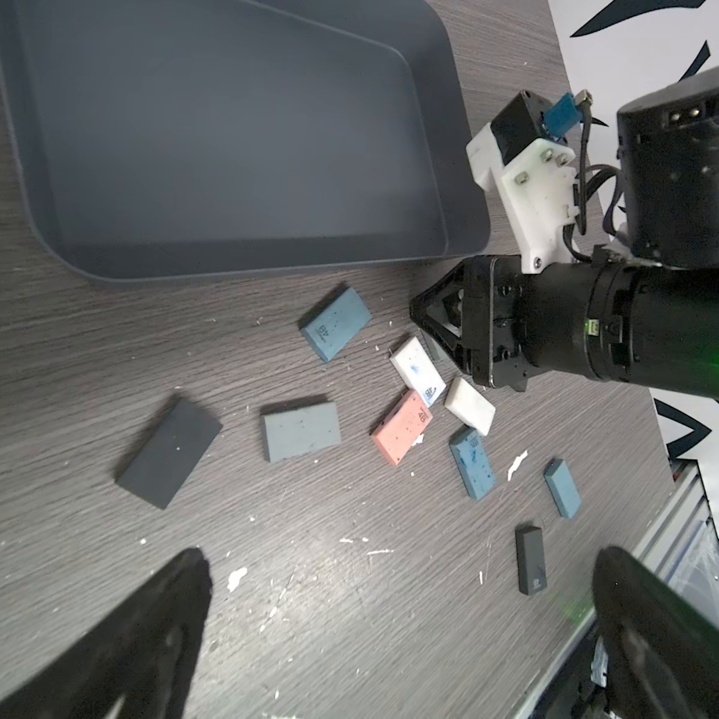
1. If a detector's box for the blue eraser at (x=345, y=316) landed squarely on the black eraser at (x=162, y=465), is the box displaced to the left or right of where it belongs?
left
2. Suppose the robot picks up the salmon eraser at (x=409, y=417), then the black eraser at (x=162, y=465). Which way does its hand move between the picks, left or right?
left
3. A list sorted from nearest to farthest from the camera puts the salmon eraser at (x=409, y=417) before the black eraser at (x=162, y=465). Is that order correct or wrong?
wrong
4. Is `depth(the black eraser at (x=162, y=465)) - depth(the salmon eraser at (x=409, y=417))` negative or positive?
negative
